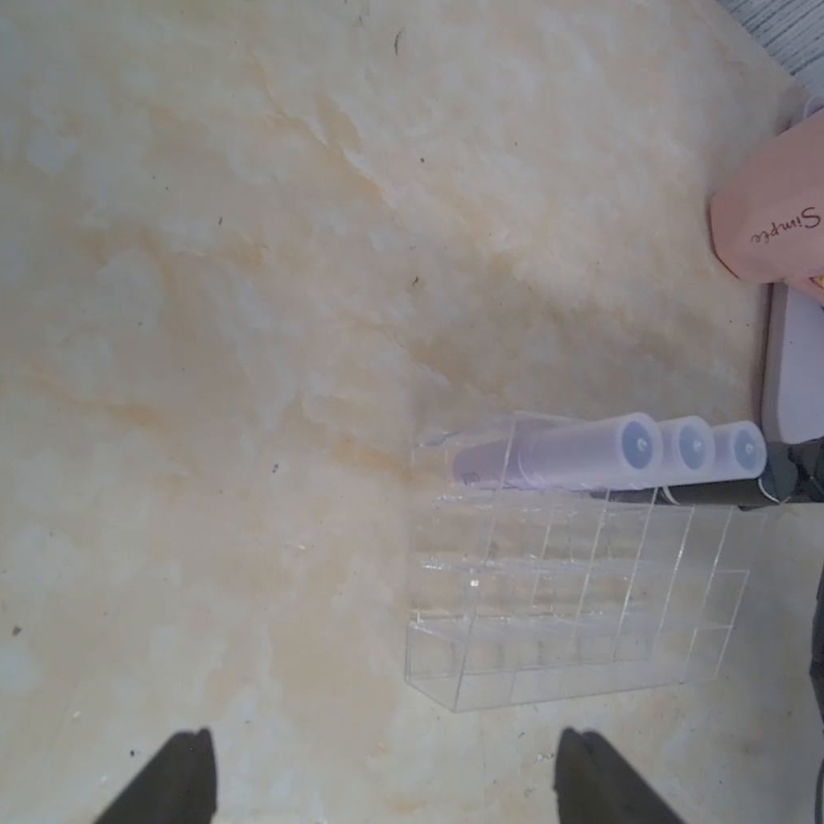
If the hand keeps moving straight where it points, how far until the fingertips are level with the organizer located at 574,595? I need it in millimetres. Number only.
140
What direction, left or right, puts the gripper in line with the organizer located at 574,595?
right
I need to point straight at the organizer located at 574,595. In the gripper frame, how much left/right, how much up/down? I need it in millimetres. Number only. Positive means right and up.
[99, -93]
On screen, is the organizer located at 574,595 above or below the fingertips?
above
